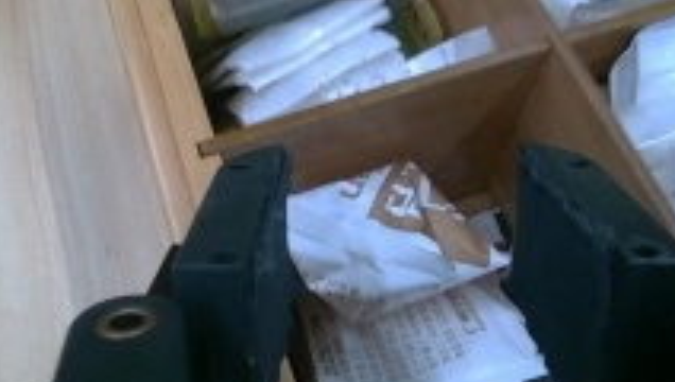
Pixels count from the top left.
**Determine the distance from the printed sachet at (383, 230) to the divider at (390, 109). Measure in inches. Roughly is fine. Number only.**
1

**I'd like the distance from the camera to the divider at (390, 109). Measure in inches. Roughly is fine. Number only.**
5

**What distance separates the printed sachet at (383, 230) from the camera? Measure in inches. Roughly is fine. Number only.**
5

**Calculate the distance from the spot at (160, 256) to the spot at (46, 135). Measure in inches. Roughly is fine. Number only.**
2

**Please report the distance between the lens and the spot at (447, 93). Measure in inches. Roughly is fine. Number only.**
5

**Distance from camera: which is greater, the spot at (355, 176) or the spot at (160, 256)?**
spot at (160, 256)

